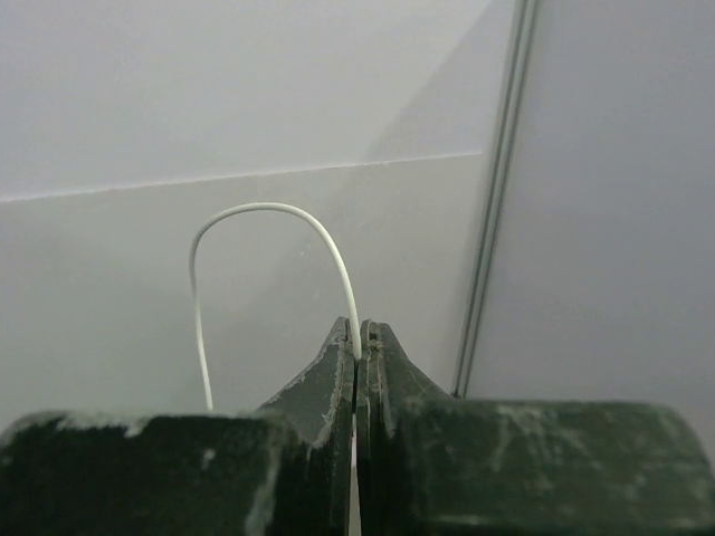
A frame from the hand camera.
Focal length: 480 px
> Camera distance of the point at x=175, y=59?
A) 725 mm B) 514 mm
B) 514 mm
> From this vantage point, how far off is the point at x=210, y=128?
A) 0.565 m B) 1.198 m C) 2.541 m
A) 0.565 m
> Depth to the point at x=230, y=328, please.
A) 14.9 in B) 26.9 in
B) 26.9 in
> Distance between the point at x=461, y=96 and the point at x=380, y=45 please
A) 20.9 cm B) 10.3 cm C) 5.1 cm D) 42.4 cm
A) 20.9 cm
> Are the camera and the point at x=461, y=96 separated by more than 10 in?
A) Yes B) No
A) Yes
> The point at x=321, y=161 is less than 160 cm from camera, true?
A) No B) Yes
B) Yes
